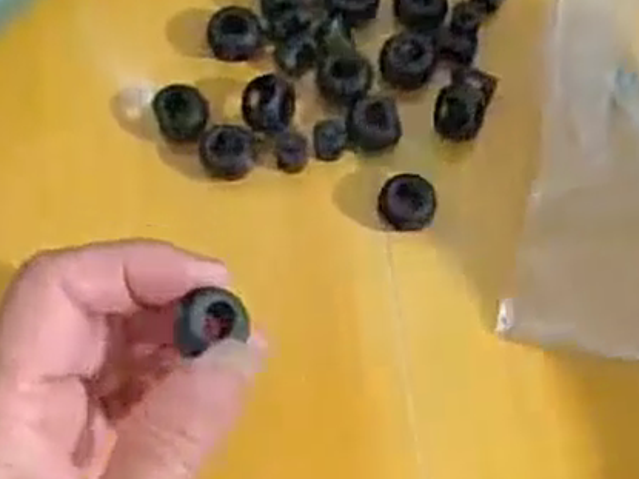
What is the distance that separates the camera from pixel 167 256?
25.2 centimetres

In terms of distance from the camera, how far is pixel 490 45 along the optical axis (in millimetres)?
345

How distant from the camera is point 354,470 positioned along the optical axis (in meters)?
0.31

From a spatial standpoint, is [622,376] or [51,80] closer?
[622,376]

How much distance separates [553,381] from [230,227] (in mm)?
108

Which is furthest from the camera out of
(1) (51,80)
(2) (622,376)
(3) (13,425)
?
(1) (51,80)

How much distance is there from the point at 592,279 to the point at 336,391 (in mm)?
83

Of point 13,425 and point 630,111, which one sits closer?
point 13,425

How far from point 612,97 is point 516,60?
0.115 ft

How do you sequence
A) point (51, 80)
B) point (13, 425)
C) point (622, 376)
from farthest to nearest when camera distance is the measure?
point (51, 80), point (622, 376), point (13, 425)

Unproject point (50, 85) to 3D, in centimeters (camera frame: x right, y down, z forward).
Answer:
(-8.6, -4.9, 34.4)

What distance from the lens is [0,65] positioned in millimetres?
344

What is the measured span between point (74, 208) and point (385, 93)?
103 mm

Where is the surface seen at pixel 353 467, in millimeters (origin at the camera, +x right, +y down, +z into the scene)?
(10, 66, 311)

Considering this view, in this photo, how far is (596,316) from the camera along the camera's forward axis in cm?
31.3

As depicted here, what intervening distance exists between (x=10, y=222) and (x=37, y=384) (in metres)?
0.11

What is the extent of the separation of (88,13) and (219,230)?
8.6cm

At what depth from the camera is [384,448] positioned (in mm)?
312

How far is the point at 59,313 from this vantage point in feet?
0.80

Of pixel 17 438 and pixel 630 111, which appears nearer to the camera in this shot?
pixel 17 438

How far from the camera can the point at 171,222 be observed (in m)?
0.33

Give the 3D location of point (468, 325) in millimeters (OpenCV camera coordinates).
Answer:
(45, 26, 320)

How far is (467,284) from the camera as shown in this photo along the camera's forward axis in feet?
1.06
